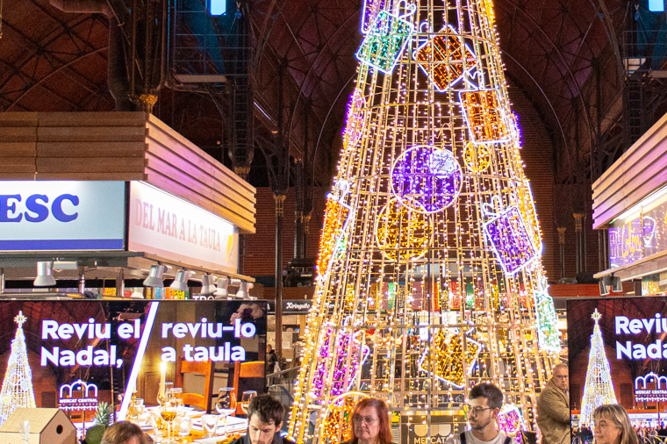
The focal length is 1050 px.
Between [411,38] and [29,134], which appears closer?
[411,38]

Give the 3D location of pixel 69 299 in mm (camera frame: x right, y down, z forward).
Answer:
(-1815, 527, 7534)

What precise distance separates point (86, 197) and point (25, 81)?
14.1m

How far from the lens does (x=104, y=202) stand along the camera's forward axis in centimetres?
1099

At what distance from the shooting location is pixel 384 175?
9115 mm

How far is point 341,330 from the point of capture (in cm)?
855

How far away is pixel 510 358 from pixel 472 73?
2573 millimetres

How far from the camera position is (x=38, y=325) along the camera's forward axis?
7.37 m

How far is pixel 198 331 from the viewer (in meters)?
8.26

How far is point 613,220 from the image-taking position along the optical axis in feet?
51.9

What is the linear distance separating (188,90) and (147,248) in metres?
10.5

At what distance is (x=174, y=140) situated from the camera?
1236cm

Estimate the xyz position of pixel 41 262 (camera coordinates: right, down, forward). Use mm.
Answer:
(-2997, 405, 11230)

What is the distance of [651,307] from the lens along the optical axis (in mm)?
8068

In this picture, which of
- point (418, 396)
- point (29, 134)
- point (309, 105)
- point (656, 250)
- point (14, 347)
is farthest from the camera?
point (309, 105)

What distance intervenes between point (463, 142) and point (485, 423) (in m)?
2.73

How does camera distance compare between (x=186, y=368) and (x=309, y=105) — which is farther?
(x=309, y=105)

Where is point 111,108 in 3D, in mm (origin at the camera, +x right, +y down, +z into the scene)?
(-5562, -2895, 26965)

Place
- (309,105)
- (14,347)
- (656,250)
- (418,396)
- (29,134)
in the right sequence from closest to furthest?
(14,347), (418,396), (29,134), (656,250), (309,105)

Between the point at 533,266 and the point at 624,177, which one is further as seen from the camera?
the point at 624,177

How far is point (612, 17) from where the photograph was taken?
2048cm

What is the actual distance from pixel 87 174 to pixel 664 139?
6.12 m

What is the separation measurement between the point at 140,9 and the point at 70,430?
820 centimetres
